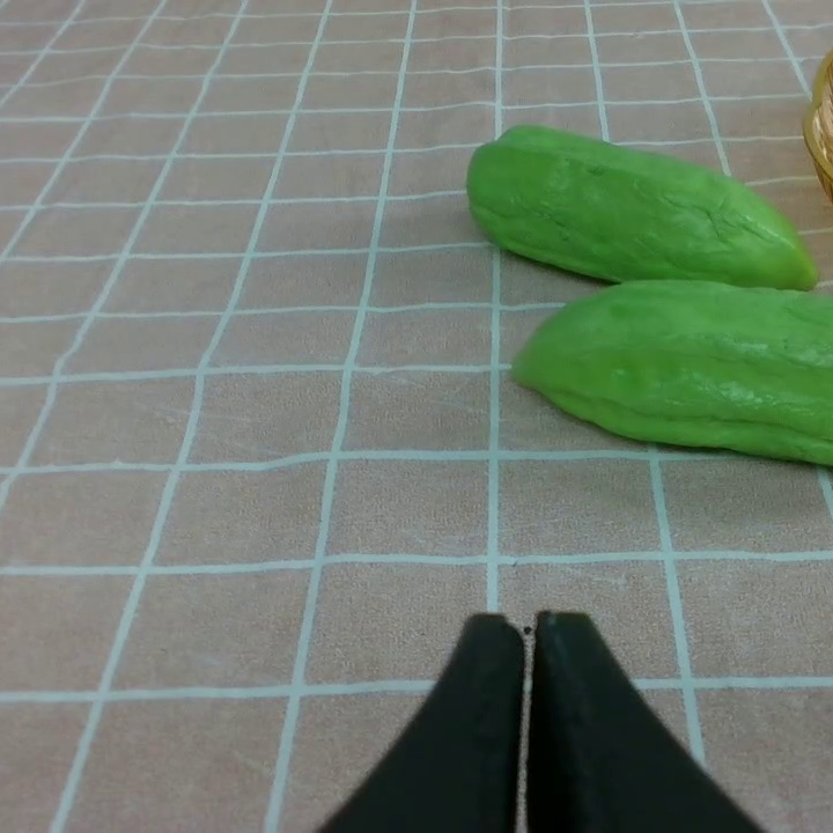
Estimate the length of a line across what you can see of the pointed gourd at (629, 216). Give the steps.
True size ~ 12.5 cm
Endpoints: (467, 177), (814, 262)
Size in the image = sqrt((814 - 467)**2 + (262 - 177)**2) = 357 px
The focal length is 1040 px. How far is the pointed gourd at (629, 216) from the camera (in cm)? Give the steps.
Depth = focal length * true size / size in the image = 1040 * 12.5 / 357 = 36.4 cm
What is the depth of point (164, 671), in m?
0.257
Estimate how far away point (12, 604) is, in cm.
27.4
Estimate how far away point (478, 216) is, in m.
0.382
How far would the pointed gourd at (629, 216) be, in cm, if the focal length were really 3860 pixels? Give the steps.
Depth = focal length * true size / size in the image = 3860 * 12.5 / 357 = 135.2 cm
